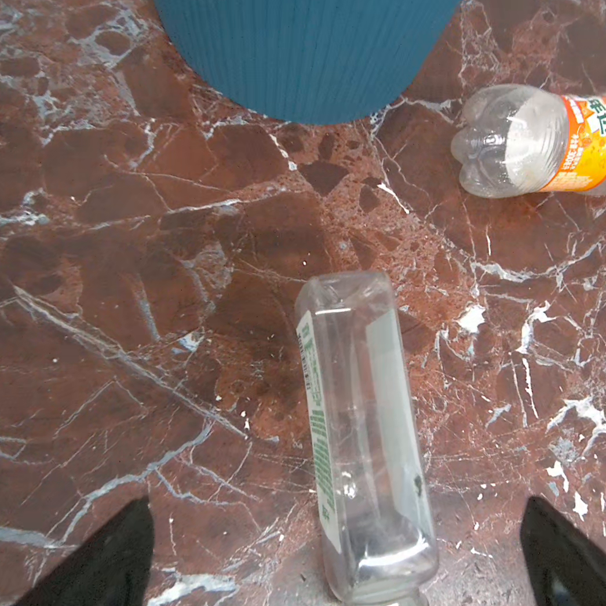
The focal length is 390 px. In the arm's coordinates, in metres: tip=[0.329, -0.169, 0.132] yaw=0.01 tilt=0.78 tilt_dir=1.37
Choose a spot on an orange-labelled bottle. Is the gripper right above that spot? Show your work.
Orange-labelled bottle: at (565, 142)
Spot straight below the gripper: (284, 473)
Error right in the image ≈ 0.150 m
Error up in the image ≈ 0.170 m
Image right, in the arm's axes = (cos(yaw), sin(yaw)) = (cos(0.01), sin(0.01)) = (1.000, 0.010)
Image up, in the arm's axes = (-sin(yaw), cos(yaw)) = (-0.010, 1.000)
Move = error right × image right + error up × image up = 0.150 × (1.000, 0.010) + 0.170 × (-0.010, 1.000) = (0.148, 0.172) m
Goal = tip + move = (0.329, -0.169) + (0.148, 0.172) = (0.477, 0.003) m
Length of the move = √(0.148² + 0.172²) = 0.227 m
Lined up (within 0.02 m)? 0.227 ≥ 0.02, so no
